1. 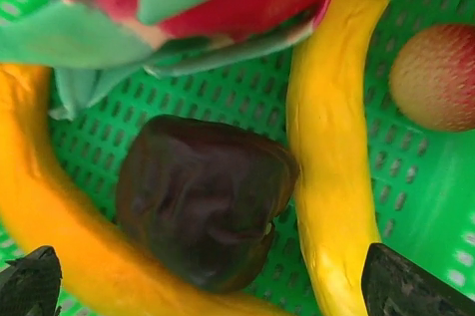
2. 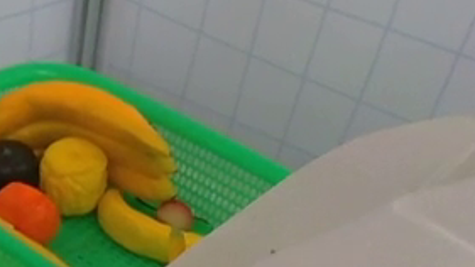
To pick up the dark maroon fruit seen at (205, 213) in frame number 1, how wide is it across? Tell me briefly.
Maybe 2 inches.

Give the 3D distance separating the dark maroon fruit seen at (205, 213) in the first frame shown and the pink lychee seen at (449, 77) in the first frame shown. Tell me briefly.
Roughly 4 inches in a straight line.

